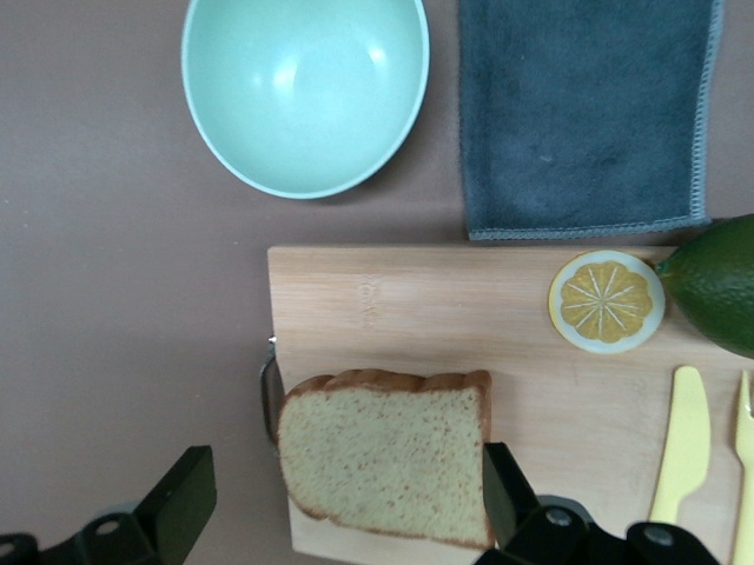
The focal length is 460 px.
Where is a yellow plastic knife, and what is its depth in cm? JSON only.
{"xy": [681, 440], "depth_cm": 25.4}
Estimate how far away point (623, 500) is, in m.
0.272
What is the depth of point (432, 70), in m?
0.258
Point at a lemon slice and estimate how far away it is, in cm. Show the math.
Pixel: (604, 300)
Endpoints: (606, 250), (606, 353)
Size in the image = 353 - 250 = 103 px
Physical size: about 5.9 cm
Distance from the camera = focal length * physical size / size in the image = 460 * 5.9 / 103 = 26.3 cm
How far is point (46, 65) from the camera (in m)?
0.328
